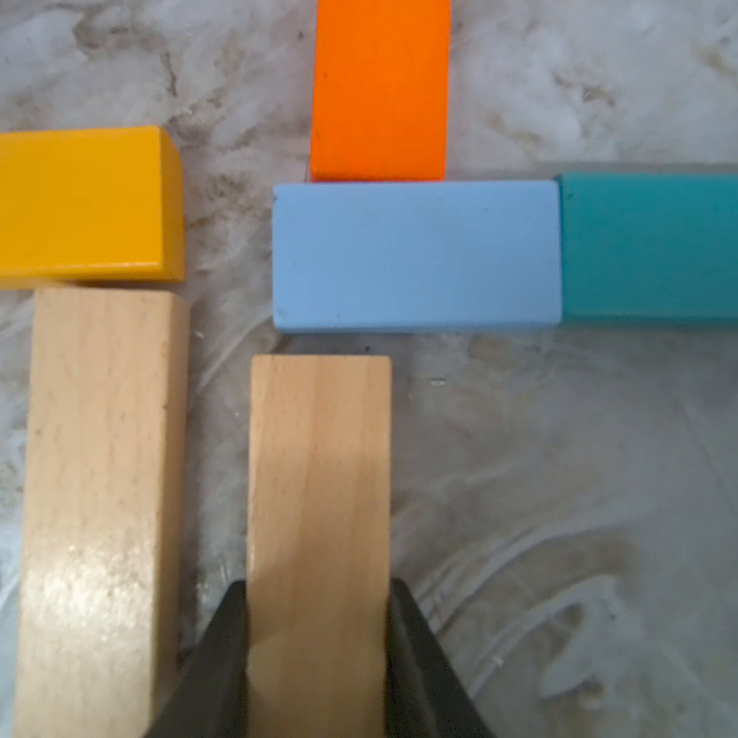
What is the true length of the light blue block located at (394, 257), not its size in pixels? 0.059 meters
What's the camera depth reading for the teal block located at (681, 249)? 0.086 meters
